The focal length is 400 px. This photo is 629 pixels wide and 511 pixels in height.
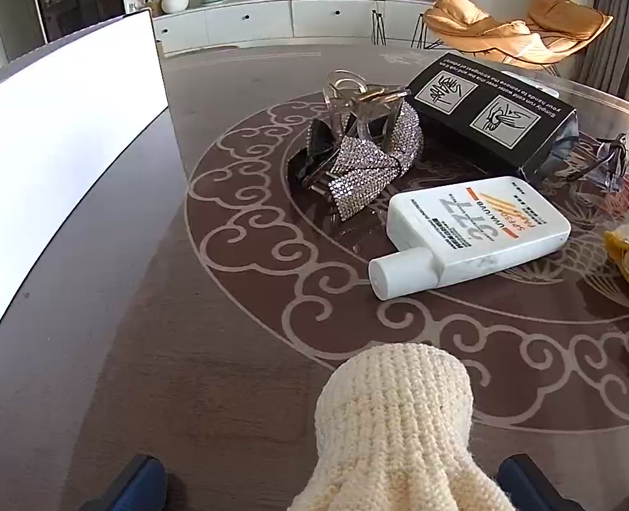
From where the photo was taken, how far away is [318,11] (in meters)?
2.32

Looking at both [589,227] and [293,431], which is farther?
[589,227]

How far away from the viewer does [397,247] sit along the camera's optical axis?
16.9 cm

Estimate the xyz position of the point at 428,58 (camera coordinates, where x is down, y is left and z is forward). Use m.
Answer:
(-0.259, -0.138, 0.447)

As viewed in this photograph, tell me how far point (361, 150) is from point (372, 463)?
0.15 metres

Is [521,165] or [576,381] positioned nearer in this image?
[576,381]

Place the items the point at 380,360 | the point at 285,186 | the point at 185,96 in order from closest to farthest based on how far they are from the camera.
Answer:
the point at 380,360 → the point at 285,186 → the point at 185,96

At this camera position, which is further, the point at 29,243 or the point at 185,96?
the point at 185,96

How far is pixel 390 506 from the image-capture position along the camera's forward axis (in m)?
0.06

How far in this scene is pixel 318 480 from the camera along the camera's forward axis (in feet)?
0.24

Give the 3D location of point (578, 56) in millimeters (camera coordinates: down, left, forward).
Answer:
(-1506, -1733, 2032)

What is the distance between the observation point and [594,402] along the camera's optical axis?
0.369ft

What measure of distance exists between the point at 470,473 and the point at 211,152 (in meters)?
0.24

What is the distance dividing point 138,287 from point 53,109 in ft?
0.43

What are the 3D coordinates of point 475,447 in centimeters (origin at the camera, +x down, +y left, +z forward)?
(5.8, -5.1, 10.5)

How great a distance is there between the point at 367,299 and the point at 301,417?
54 mm

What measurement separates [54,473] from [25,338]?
74 mm

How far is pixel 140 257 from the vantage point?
179mm

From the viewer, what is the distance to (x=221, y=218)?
0.20 m

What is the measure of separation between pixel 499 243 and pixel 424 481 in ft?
0.38

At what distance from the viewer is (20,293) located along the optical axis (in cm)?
16.9

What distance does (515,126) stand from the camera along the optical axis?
0.19m

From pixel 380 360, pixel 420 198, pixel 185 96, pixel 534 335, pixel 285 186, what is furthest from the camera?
pixel 185 96
